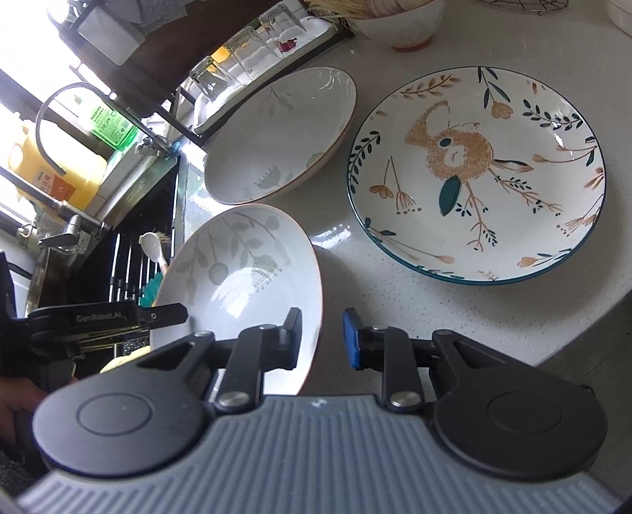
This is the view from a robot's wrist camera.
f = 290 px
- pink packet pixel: no pink packet in view
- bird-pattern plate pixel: [478, 174]
